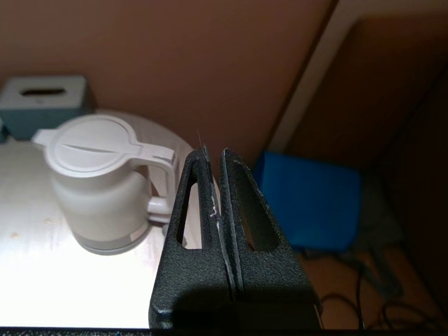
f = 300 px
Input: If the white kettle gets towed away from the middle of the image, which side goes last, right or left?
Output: right
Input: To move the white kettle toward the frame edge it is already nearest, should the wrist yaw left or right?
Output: right
